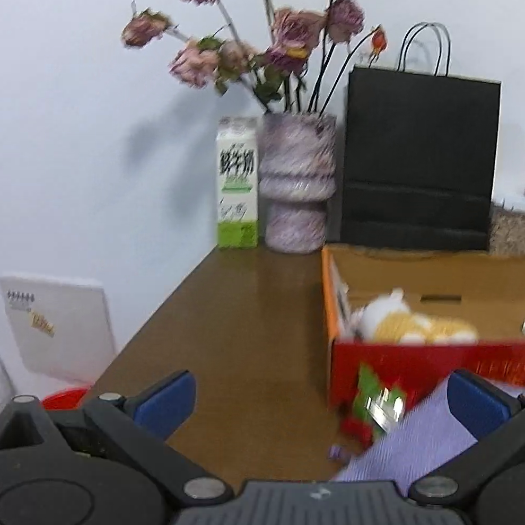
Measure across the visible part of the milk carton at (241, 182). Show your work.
True size: about 7.3 cm
Edges: (216, 183), (257, 182)
Size in pixels = sqrt((257 - 216)^2 + (183 - 182)^2) = 41 px
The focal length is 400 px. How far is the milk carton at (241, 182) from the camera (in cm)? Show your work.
Depth = focal length * true size / size in pixels = 400 * 7.3 / 41 = 71.2 cm
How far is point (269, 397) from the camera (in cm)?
33.9
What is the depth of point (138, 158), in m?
0.77
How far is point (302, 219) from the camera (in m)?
0.68
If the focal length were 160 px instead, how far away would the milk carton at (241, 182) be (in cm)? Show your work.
Depth = focal length * true size / size in pixels = 160 * 7.3 / 41 = 28.5 cm
